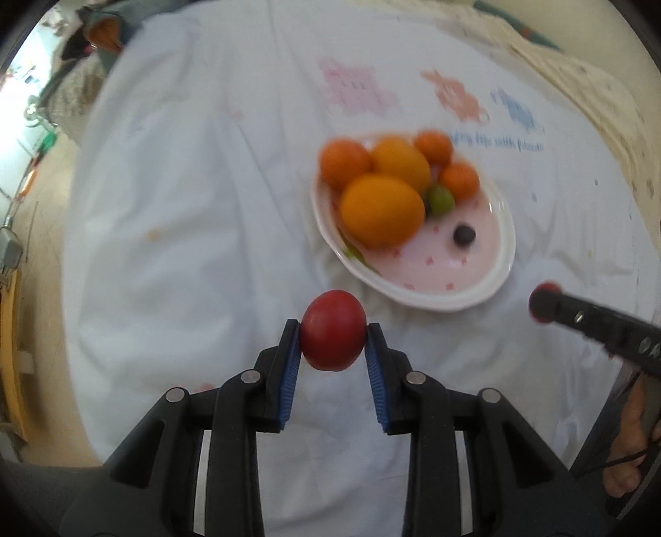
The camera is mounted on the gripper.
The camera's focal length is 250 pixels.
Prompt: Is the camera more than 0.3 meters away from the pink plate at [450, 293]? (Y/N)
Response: N.

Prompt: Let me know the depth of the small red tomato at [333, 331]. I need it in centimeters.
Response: 11 centimeters.

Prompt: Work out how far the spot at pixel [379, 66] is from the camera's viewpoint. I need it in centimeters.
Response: 32 centimeters.

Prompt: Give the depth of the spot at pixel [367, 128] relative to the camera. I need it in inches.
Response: 10 inches.

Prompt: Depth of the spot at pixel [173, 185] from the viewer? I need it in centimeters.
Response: 19 centimeters.

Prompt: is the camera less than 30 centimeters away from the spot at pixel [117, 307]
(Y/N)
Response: Y.

